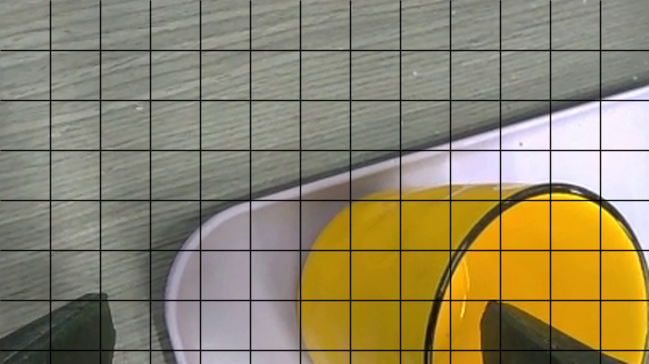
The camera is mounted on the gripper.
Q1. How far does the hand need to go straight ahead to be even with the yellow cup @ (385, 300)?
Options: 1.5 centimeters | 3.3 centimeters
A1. 1.5 centimeters

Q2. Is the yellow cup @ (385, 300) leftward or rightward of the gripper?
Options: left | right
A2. right

